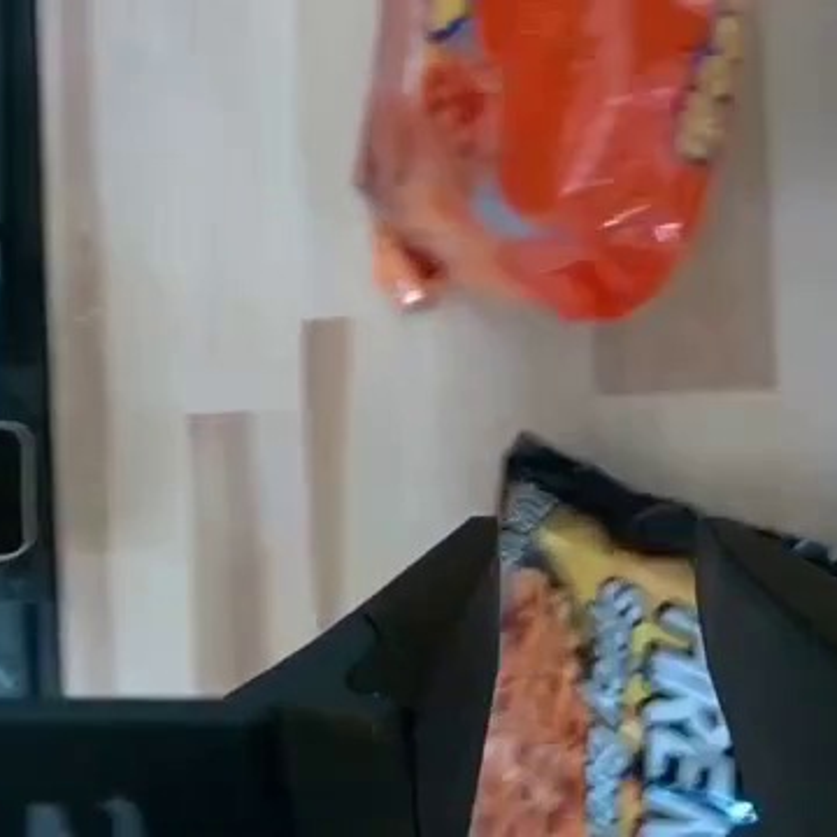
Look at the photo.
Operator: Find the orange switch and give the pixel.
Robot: No orange switch in view, so I can't say.
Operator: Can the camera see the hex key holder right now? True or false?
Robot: False
Operator: Tell me the along-axis distance from the gripper's tips to the dark packet at pixel [589, 696]. Roughly is fine. Answer in a sentence.
Robot: The approach-axis offset between the TCP and the dark packet at pixel [589, 696] is 4 cm.
